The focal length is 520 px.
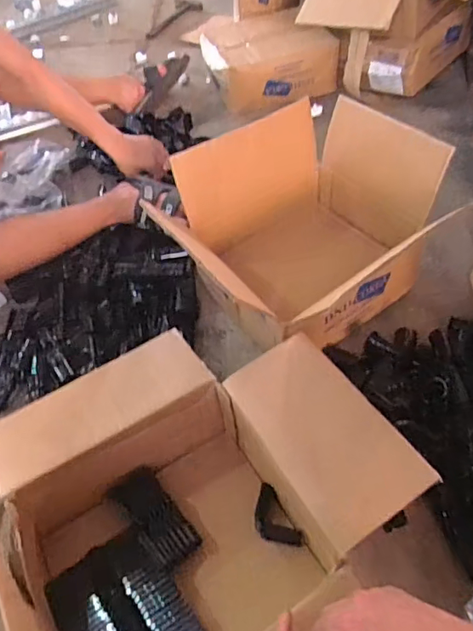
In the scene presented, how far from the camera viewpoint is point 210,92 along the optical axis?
160.9 cm

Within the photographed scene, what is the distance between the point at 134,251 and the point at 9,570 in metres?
0.59

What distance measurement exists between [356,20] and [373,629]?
145.0cm

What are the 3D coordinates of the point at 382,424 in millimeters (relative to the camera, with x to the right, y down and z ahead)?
(171, 128, 617)

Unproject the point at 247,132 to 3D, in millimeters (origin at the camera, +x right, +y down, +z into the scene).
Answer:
(20, -323, 903)

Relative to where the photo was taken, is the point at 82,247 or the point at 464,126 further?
the point at 464,126

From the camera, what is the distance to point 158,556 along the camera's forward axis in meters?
0.67

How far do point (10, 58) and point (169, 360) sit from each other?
2.669 ft

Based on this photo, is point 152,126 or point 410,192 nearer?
point 410,192

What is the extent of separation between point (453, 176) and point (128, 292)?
0.90 meters

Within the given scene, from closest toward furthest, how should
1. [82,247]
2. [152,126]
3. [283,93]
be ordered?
[82,247] < [152,126] < [283,93]

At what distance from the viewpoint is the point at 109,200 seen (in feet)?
3.37

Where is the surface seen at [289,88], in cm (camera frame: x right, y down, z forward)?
(15.3, -65.3, 147.3)

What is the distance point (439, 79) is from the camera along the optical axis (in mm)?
1559

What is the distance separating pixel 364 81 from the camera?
149.4cm

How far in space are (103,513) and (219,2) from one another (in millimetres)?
2175

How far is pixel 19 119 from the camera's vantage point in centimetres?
144.3

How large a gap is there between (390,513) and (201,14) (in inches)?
84.94

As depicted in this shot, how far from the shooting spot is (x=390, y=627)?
357mm

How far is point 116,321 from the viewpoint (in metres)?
0.94

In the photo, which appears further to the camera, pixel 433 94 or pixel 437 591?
pixel 433 94

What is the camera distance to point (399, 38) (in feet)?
4.57

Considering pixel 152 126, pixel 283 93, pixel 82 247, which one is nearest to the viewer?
pixel 82 247
